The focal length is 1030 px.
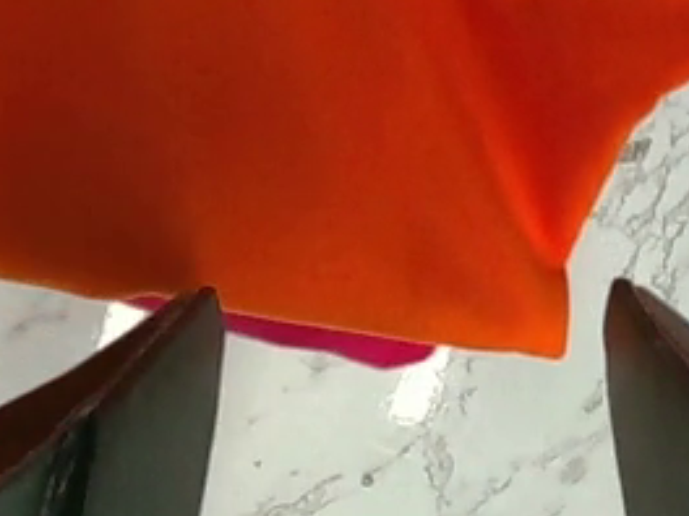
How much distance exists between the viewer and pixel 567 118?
19.2 centimetres

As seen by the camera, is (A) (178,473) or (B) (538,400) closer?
(A) (178,473)

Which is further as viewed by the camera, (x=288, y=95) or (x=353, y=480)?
(x=353, y=480)

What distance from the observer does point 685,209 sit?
383 millimetres

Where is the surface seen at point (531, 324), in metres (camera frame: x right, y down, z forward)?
(0.041, 0.014, 0.223)

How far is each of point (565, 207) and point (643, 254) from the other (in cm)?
18.9

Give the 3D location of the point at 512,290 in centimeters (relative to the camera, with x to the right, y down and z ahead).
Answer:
(3.6, 0.7, 21.6)

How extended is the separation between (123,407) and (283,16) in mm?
88

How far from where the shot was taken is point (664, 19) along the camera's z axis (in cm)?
17.1

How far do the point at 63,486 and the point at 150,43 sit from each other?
9.4 centimetres

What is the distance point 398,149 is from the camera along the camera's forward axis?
191 mm

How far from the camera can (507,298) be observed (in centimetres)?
21.7

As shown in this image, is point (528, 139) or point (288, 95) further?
point (528, 139)

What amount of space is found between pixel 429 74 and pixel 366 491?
21.8cm

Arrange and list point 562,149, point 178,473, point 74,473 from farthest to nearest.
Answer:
point 562,149 > point 178,473 > point 74,473

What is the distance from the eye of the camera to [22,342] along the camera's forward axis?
0.29 meters

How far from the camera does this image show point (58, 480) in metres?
0.09

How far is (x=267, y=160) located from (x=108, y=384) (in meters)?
0.08

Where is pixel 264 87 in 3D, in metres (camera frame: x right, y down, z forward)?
(-0.013, -0.029, 0.175)

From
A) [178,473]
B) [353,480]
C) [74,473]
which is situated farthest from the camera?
[353,480]

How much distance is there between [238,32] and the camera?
168 mm

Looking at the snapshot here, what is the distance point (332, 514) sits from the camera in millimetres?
367

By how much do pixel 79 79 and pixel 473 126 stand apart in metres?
0.07
